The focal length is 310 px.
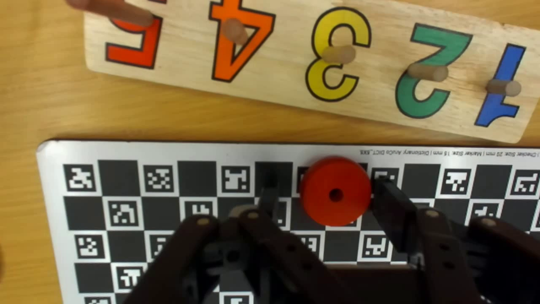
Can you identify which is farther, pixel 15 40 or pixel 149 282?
pixel 15 40

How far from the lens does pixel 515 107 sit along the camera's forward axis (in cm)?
15.4

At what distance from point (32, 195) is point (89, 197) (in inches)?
1.34

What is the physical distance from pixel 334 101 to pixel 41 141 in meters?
0.15

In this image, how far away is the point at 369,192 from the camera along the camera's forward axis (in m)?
0.16

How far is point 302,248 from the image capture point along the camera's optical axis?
0.10 m

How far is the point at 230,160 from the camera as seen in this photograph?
6.37 inches

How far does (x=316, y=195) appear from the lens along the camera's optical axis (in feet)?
0.52

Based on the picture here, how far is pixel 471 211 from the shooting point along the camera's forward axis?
0.577 ft

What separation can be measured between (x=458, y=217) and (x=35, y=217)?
23.8 centimetres

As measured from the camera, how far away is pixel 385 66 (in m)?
0.14

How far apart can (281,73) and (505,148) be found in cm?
12.7

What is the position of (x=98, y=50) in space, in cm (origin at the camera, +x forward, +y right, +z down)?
(13.7, -7.6, -4.5)

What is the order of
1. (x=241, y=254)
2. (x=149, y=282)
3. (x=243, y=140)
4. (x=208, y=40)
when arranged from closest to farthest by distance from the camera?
(x=149, y=282), (x=241, y=254), (x=208, y=40), (x=243, y=140)

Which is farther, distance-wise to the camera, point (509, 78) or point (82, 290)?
point (82, 290)

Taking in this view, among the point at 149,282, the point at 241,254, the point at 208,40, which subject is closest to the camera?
the point at 149,282

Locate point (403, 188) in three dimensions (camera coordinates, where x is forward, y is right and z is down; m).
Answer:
(0.170, 0.073, 0.019)

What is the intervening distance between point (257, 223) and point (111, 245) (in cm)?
10.2

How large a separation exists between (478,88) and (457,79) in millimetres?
12

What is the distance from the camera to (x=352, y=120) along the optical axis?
160 millimetres

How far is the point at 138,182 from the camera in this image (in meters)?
0.16

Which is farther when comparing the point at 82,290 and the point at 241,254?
the point at 82,290

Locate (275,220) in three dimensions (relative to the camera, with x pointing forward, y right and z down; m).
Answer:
(0.120, 0.002, 0.026)
